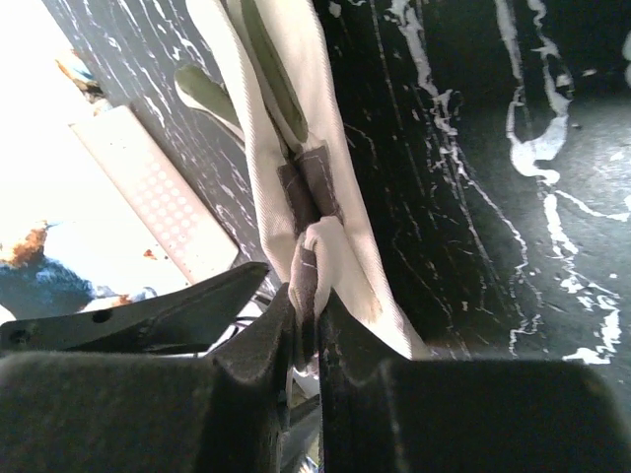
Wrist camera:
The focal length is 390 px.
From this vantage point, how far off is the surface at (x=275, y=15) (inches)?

6.2

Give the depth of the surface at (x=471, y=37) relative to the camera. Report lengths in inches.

5.0

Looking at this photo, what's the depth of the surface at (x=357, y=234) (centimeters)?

17.4

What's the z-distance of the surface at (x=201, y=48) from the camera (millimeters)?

279

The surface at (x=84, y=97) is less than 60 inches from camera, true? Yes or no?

Yes.

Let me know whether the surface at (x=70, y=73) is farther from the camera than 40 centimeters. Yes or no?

Yes.

